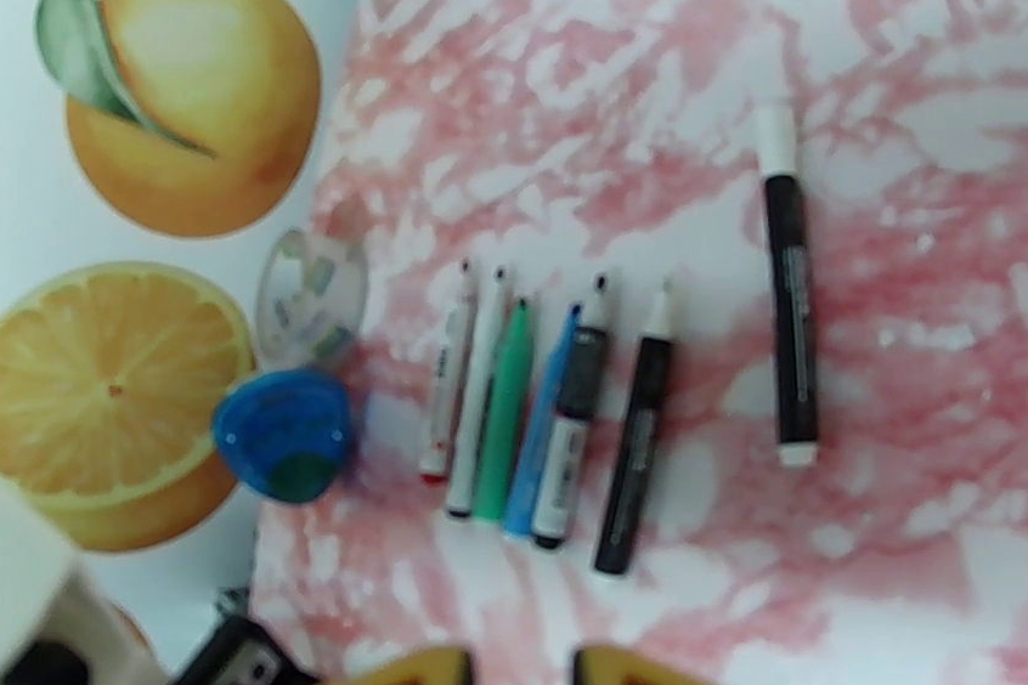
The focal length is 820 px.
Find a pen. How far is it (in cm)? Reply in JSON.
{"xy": [654, 360], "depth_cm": 34.1}
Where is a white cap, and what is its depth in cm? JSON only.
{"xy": [778, 126], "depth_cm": 31.4}
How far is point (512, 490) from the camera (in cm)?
39.4
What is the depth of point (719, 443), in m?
0.319
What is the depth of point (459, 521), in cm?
44.3
